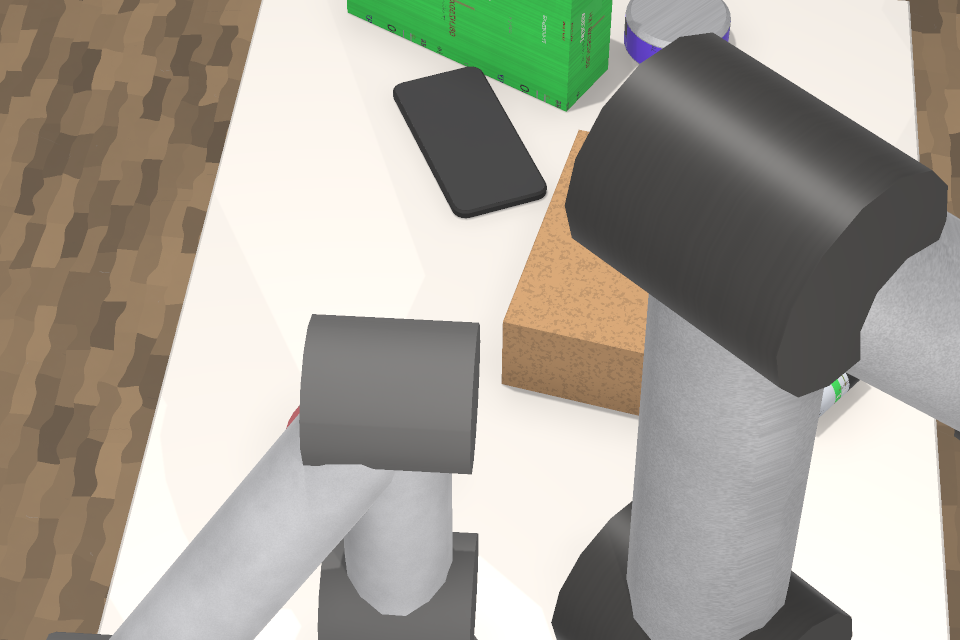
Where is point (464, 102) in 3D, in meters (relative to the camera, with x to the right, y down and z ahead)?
(-0.012, -0.172, 1.669)

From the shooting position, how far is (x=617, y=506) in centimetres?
141.2

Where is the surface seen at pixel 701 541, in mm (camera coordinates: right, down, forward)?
(106, 106, 1010)

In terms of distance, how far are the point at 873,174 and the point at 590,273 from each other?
632mm

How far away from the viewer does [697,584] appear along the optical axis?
1.036 m

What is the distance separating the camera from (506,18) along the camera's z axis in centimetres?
164.5

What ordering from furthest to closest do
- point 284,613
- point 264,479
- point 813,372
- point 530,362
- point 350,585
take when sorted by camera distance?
point 530,362, point 284,613, point 350,585, point 264,479, point 813,372

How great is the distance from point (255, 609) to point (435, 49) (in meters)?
0.706

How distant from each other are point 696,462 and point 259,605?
0.281m

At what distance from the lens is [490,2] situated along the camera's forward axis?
1644 mm

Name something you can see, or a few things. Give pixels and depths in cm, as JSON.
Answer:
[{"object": "phone", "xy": [469, 142], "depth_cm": 163.8}]

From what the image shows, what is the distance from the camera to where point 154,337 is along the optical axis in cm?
244.6

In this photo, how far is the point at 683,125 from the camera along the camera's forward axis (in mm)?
864

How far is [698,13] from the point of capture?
1703 millimetres

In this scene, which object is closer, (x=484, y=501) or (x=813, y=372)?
(x=813, y=372)

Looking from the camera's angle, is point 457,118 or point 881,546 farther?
point 457,118

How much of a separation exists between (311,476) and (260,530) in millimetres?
45

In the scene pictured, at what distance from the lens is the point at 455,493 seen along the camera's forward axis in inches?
55.85
